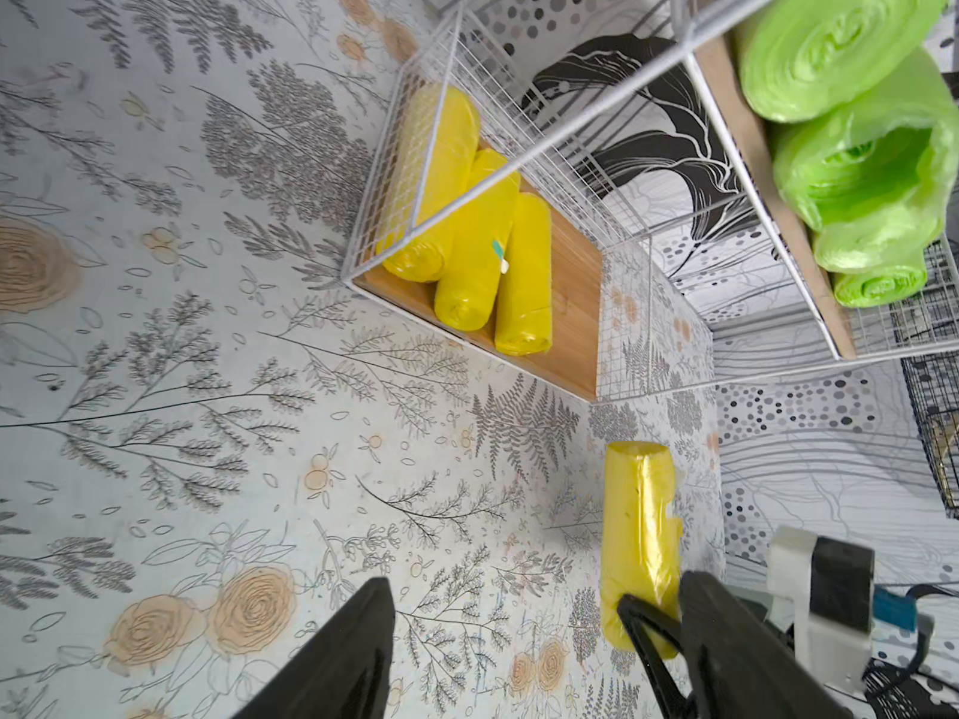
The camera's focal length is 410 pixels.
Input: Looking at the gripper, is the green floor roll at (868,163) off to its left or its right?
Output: right
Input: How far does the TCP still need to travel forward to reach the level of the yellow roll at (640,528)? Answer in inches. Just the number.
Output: 5.2
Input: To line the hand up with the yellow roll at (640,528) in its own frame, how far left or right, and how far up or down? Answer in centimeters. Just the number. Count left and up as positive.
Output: [-7.1, -12.6]
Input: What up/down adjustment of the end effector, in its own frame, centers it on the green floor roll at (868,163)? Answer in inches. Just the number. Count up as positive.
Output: 3.2
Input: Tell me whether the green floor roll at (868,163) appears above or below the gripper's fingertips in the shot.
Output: above
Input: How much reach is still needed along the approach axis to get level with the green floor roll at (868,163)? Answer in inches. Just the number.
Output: 4.4
